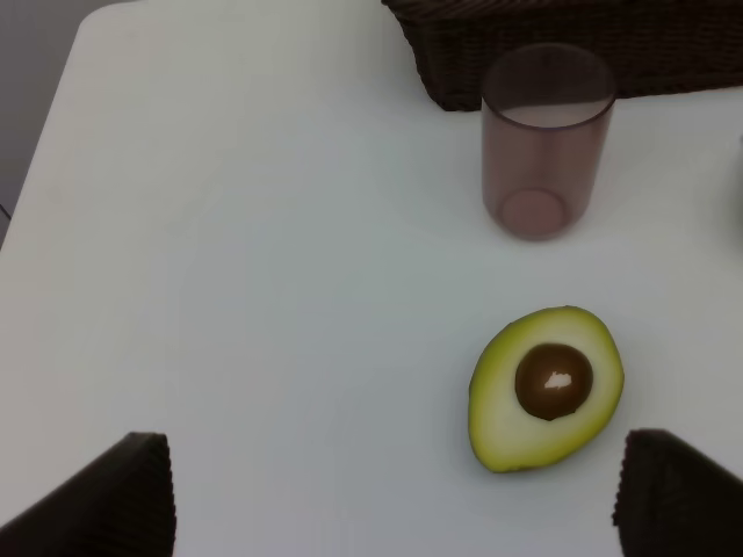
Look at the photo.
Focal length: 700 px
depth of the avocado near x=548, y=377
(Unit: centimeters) 29.3 centimeters
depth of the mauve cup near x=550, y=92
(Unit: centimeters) 32.8 centimeters
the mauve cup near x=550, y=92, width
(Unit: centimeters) 5.6 centimeters
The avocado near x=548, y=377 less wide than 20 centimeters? yes
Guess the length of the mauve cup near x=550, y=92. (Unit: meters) 0.100 meters
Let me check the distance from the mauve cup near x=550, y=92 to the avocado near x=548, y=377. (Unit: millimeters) 132 millimeters
